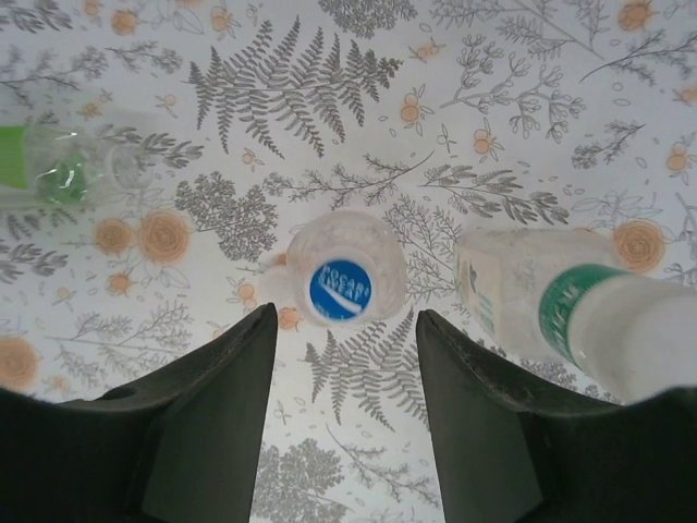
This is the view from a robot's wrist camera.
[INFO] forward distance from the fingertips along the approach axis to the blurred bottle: 0.015m
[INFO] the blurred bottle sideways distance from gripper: 0.080m right
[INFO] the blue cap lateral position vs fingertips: 0.002m left
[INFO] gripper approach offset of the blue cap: 0.016m
